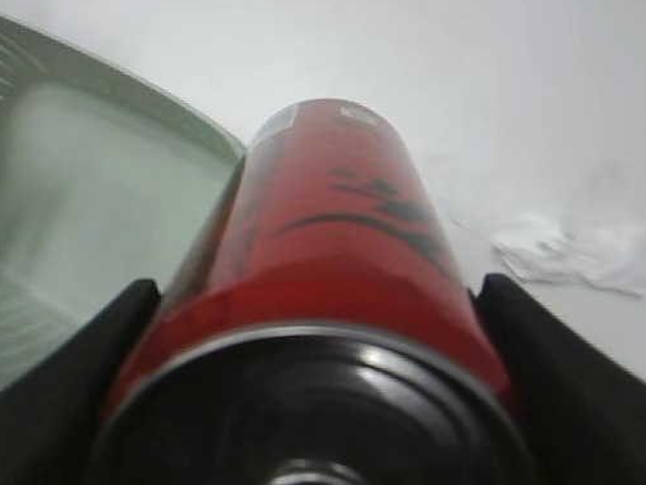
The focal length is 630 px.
What's the z-distance of the surface at 72,477 from the camera in cm? -> The surface at 72,477 sits about 8.1 centimetres away.
I want to know how far the surface at 4,7 is from the camera. Answer in cm. -> The surface at 4,7 sits about 46.4 centimetres away.
ok so the surface at 315,463 and the surface at 309,53, which one is further away from the camera in this shot -> The surface at 309,53 is deeper.
Which is closest to the camera between the surface at 384,425 and the surface at 296,0? -> The surface at 384,425 is the nearer one.
If I'm looking through this camera, how far away is the surface at 490,310 in cm? -> Approximately 10.7 centimetres.
The surface at 72,477 is how far from the surface at 490,310 in cm? -> 6.7 centimetres or so.
